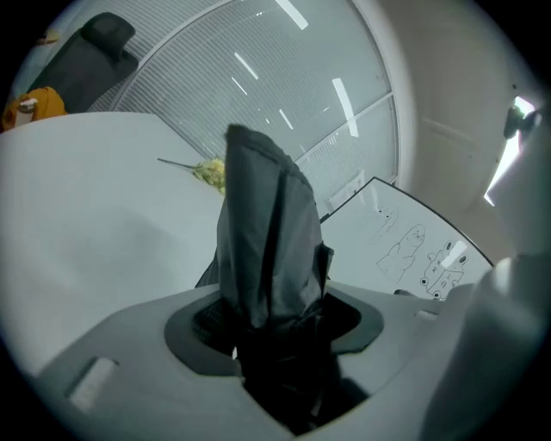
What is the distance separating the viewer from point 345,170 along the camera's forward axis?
1.092 m

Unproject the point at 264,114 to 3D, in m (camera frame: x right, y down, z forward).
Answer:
(-0.060, -0.605, 0.639)

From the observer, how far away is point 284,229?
6.7 cm

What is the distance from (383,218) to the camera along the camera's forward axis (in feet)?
2.665

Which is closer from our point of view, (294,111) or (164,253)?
(164,253)

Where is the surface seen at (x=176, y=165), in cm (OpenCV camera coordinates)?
(-34.2, -18.3, 36.8)

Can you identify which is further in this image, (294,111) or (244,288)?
(294,111)

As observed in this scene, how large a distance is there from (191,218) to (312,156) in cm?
90.5

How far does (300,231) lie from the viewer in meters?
0.073

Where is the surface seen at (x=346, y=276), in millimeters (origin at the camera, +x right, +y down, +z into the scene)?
(483, 395, 772)

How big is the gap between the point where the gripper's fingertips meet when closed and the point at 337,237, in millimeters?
1004

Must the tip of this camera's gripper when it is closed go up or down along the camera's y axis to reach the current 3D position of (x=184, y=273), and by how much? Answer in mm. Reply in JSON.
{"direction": "down", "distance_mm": 43}

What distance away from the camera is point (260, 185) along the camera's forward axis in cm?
6.2

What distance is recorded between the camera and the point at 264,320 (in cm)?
7.1

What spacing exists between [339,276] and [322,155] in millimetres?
904

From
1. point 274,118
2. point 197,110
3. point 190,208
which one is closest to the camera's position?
point 190,208

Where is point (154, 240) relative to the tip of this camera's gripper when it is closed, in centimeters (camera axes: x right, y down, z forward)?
(-21.8, -1.5, 6.7)

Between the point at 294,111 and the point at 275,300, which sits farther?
the point at 294,111

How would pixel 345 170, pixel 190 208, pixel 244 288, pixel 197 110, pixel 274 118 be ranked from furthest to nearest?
pixel 345 170, pixel 274 118, pixel 197 110, pixel 190 208, pixel 244 288

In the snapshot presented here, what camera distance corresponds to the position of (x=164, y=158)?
0.332 m

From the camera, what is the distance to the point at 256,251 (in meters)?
0.065

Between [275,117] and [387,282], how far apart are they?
120.2 centimetres

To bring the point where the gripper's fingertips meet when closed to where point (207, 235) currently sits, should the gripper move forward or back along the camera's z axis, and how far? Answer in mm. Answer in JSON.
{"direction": "forward", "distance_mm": 201}

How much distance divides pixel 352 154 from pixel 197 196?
1.245m

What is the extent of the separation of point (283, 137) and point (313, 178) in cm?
42.8

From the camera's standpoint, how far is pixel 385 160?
119.1 centimetres

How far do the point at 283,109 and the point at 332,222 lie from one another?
93.6 centimetres
